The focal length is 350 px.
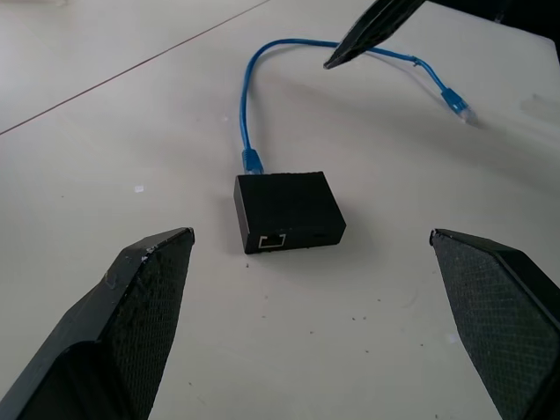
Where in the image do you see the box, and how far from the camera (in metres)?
(289, 211), 0.189 metres

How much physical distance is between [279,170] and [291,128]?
4.9 centimetres

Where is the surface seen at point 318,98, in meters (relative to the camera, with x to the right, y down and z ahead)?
(0.033, -0.096, 0.299)

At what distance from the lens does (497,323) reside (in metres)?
0.070

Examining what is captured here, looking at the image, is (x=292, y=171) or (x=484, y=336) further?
(x=292, y=171)

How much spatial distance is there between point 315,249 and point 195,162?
9.9 cm

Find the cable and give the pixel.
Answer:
(247,83)

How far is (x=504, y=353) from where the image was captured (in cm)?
6.8

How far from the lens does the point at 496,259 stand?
7.3 centimetres

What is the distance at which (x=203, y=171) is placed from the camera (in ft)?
0.741

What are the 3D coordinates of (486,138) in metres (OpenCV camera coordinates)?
(0.184, -0.064, 0.307)

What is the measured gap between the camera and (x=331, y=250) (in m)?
0.198

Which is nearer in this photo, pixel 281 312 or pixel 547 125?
pixel 281 312

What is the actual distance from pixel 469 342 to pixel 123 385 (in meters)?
0.075

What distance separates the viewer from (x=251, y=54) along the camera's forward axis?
0.334 meters

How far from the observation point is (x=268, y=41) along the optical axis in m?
0.357

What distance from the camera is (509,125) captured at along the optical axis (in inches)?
12.93

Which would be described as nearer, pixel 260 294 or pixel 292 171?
pixel 260 294

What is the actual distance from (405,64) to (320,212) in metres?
0.265
